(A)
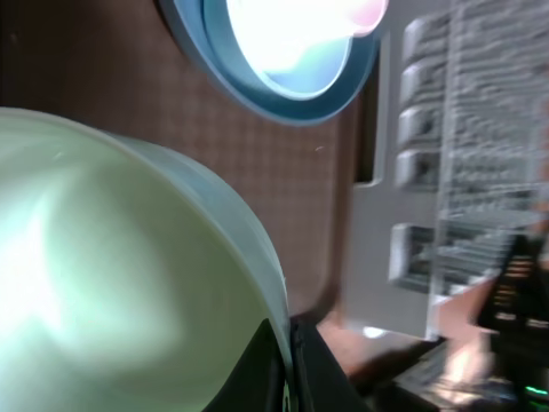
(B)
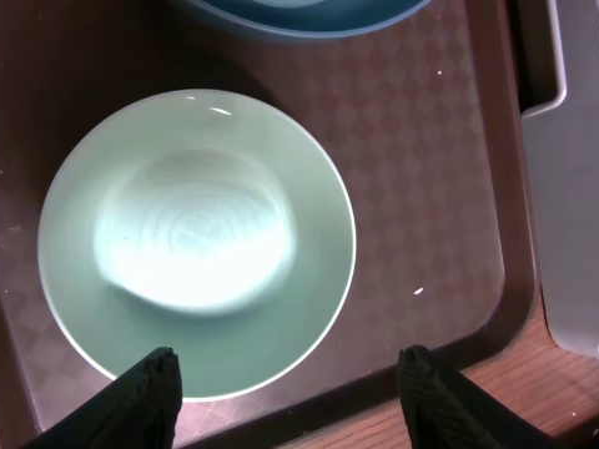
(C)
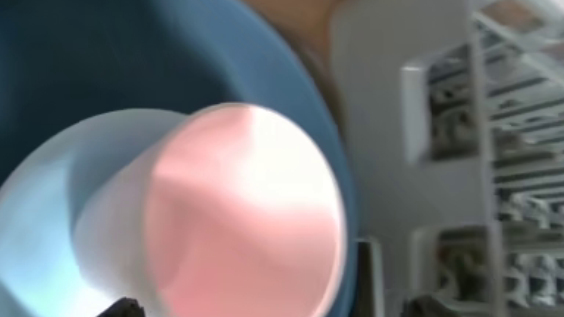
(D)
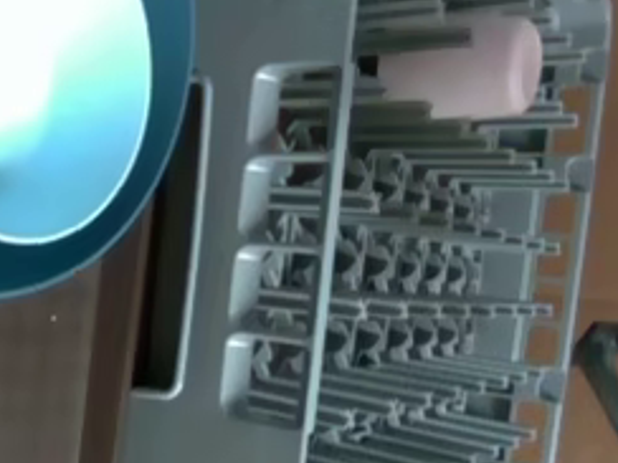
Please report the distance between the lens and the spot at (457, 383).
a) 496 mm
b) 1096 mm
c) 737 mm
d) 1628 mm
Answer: c) 737 mm
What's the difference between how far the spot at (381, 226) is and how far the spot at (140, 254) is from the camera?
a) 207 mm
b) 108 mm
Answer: a) 207 mm
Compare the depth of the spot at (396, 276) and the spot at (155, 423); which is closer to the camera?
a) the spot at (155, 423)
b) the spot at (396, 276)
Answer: a) the spot at (155, 423)
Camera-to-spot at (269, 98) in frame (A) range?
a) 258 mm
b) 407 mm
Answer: a) 258 mm
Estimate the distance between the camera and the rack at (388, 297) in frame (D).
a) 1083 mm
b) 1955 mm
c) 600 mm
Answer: c) 600 mm
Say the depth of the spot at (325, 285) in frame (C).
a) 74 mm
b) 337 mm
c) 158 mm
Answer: c) 158 mm
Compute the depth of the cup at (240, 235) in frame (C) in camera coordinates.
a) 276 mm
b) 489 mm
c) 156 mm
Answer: c) 156 mm
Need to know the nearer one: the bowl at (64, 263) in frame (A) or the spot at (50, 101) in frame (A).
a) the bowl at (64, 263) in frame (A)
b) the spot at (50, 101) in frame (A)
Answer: a) the bowl at (64, 263) in frame (A)
